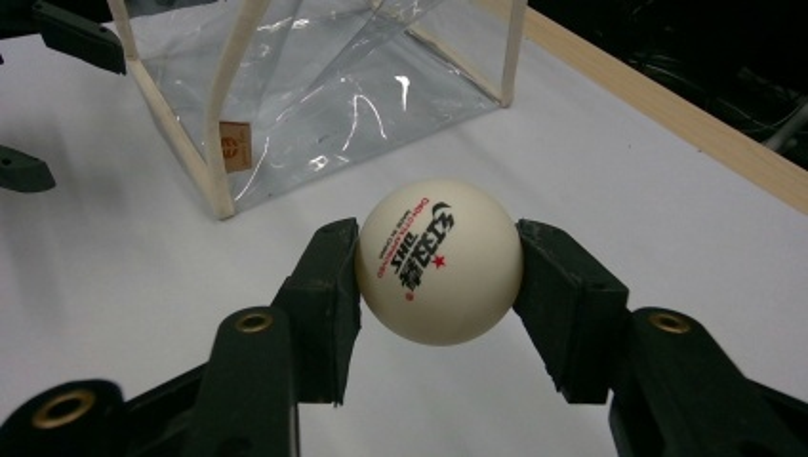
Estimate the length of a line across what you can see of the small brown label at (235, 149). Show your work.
Real span ≈ 2.9 cm
Endpoints: (235, 122), (235, 170)
Apparent span = 170 − 122 = 48 px
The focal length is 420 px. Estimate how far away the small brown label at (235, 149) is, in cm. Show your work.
Depth = focal length × real span / apparent span = 420 × 2.9 / 48 = 25.4 cm
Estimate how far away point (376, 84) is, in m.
0.36
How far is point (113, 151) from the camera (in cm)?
28.5
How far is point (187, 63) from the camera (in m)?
0.35
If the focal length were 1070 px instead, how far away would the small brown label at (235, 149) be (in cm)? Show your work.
Depth = focal length × real span / apparent span = 1070 × 2.9 / 48 = 64.6 cm
